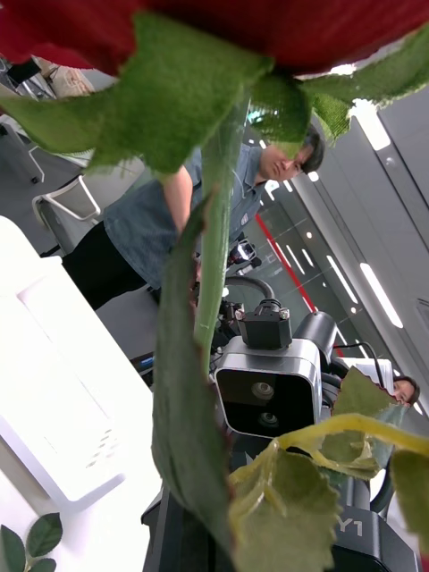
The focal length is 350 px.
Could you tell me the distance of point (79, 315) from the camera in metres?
0.715

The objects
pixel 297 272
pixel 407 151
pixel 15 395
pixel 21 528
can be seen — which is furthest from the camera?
pixel 297 272

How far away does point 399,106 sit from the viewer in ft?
8.603

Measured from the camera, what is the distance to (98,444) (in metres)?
0.644

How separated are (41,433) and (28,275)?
0.922 ft

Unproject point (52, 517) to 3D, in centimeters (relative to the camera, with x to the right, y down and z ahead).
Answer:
(-22.7, 32.9, 49.1)

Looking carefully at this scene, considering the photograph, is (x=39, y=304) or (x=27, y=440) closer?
(x=27, y=440)

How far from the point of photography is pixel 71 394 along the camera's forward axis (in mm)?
675

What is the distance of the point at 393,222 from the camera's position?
3.492m

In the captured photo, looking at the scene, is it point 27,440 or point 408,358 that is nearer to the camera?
point 27,440

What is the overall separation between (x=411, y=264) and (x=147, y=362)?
3282mm

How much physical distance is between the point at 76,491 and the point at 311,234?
5.155 metres

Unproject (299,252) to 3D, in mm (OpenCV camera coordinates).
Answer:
(1312, -507, 5281)

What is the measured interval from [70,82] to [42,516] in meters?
2.449

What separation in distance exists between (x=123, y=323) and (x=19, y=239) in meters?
2.299

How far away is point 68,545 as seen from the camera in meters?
0.493

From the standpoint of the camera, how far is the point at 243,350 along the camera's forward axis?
15.8 centimetres

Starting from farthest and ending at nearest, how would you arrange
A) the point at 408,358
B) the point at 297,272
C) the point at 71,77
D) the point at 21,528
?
the point at 297,272 > the point at 408,358 > the point at 71,77 > the point at 21,528

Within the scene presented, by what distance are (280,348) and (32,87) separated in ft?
7.247

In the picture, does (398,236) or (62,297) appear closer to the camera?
(62,297)

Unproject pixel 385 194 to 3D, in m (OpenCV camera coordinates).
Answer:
(1.683, -0.895, 3.390)

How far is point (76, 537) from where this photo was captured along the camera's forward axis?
0.513m

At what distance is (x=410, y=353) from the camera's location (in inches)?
176.11
